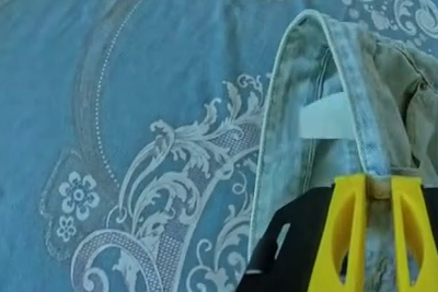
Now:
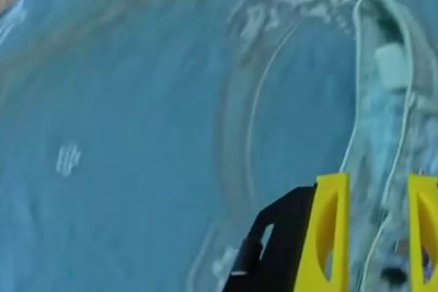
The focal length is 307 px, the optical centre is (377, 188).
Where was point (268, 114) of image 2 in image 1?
[122, 54]
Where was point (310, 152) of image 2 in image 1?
[154, 83]
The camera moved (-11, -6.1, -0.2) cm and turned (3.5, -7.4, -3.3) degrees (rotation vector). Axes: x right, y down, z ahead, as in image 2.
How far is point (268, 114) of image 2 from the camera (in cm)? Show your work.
Match in image 1: (122, 54)
Lens distortion: too large to triangulate
Depth by eye ≈ 25.3 cm
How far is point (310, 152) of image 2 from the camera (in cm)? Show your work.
Match in image 1: (154, 83)
Lens distortion: too large to triangulate
Depth by eye ≈ 26.1 cm
